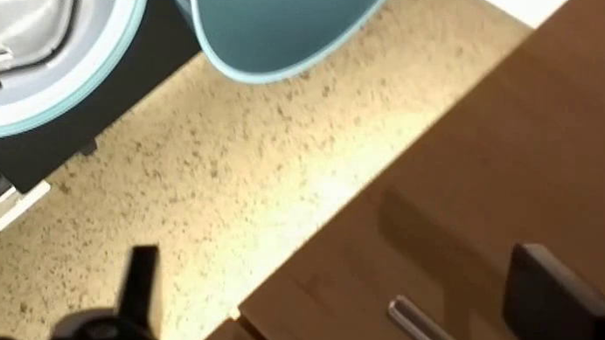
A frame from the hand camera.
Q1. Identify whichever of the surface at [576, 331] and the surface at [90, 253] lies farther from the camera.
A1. The surface at [90, 253]

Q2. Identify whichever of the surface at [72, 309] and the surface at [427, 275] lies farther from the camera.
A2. The surface at [72, 309]

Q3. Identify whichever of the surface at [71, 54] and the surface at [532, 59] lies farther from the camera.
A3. The surface at [71, 54]

